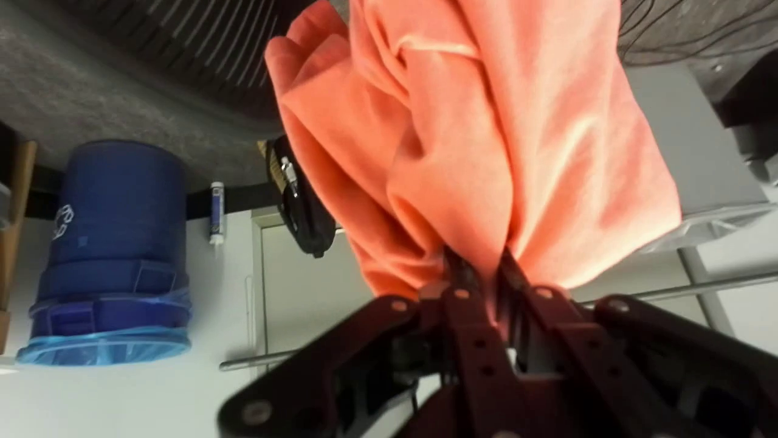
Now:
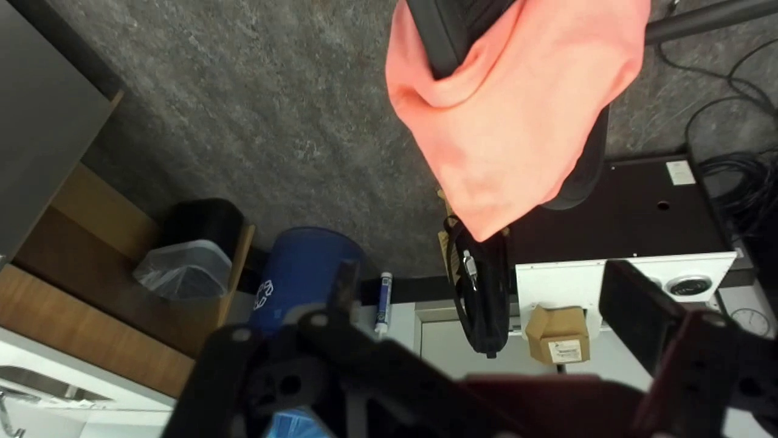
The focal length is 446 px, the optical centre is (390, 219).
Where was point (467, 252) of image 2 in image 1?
[285, 159]
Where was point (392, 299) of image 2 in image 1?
[226, 209]
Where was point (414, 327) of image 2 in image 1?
[252, 234]
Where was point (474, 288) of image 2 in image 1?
[295, 195]
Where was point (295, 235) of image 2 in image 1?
[93, 150]
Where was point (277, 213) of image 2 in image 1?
[62, 126]
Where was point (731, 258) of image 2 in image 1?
hidden
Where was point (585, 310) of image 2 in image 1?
hidden
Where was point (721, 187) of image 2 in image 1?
hidden
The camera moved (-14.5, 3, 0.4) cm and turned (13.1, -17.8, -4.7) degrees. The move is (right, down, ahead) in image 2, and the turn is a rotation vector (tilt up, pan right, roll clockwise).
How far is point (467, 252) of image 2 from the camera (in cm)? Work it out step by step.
Match in image 1: (285, 159)
Lens distortion: small
Without the rotation = (285, 159) rotated by (-13.1, 17.8, 4.7) degrees = (427, 260)
Parallax in x = 427 - 467 = -40 px
Pixels from centre = 427 - 390 = 37 px
Depth = (focal length * move right - pixels from centre * move ahead) / parallax = (446 * (-14.5) - 37 * 0.4) / (-40) = (-6467 - 14.8) / (-40) = -6481.8 / (-40) = 162.0 cm
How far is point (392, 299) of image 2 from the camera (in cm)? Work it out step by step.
Match in image 1: (226, 209)
Lens distortion: small
Without the rotation = (226, 209) rotated by (-13.1, 17.8, 4.7) degrees = (367, 303)
Parallax in x = 367 - 392 = -25 px
Pixels from centre = 367 - 390 = -23 px
Depth = (focal length * move right - pixels from centre * move ahead) / parallax = (446 * (-14.5) - (-23) * 0.4) / (-25) = (-6467 - (-9.2)) / (-25) = -6457.8 / (-25) = 258.3 cm
